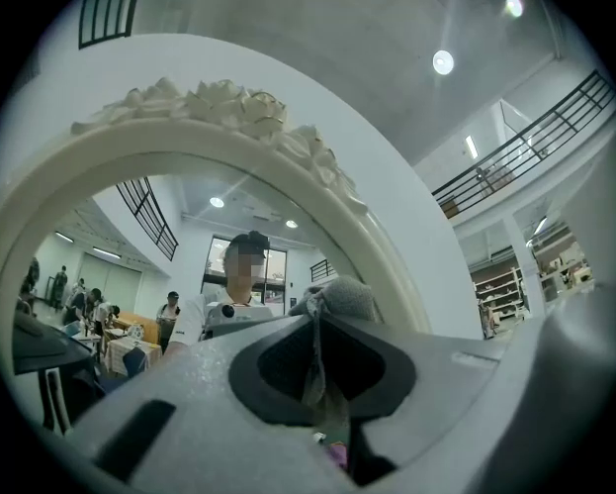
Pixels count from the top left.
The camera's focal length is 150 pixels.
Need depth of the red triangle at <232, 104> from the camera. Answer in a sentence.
I don't see a red triangle.
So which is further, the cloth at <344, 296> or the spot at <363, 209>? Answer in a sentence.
The farther one is the spot at <363, 209>.
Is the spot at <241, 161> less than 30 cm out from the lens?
yes
